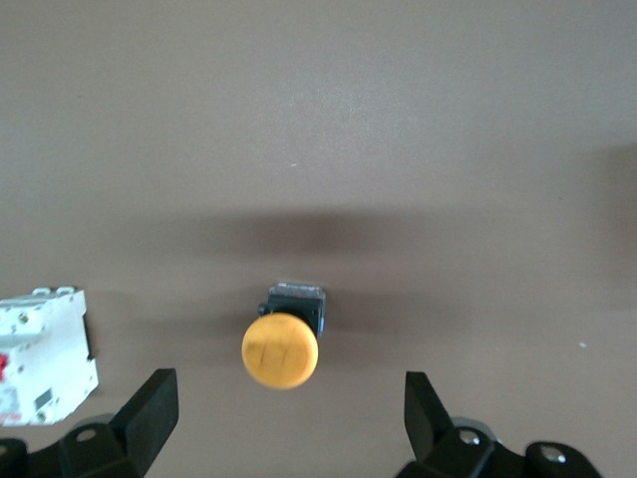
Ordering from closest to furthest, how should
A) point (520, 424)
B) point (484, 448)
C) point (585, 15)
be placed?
point (484, 448), point (585, 15), point (520, 424)

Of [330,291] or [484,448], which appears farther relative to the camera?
[330,291]

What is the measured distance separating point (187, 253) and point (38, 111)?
0.133 m

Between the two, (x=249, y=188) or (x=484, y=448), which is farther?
(x=249, y=188)

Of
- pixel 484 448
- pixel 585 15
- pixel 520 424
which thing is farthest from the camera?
pixel 520 424

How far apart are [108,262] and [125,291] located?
23mm

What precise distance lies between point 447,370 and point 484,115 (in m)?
0.176

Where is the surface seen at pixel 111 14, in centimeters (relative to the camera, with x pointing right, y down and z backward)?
(-13.1, -14.2, -24.4)

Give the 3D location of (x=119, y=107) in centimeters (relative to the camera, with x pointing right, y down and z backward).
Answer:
(-13.0, -8.6, -25.3)

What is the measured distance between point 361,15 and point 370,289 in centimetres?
17.7

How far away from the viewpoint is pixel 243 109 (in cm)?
25.1

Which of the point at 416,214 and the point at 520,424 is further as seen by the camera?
the point at 520,424

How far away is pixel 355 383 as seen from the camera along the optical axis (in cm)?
27.9

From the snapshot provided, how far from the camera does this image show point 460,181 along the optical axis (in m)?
0.255

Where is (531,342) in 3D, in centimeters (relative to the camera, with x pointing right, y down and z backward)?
(15.0, 7.3, -27.2)

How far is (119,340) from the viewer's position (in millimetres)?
277

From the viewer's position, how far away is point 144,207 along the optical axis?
0.262 m

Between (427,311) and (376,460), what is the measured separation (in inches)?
4.77

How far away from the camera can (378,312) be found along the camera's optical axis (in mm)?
270

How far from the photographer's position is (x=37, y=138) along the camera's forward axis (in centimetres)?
25.7

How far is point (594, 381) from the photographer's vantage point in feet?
0.902

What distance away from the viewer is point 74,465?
0.095 meters

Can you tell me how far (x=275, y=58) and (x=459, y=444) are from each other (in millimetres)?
232
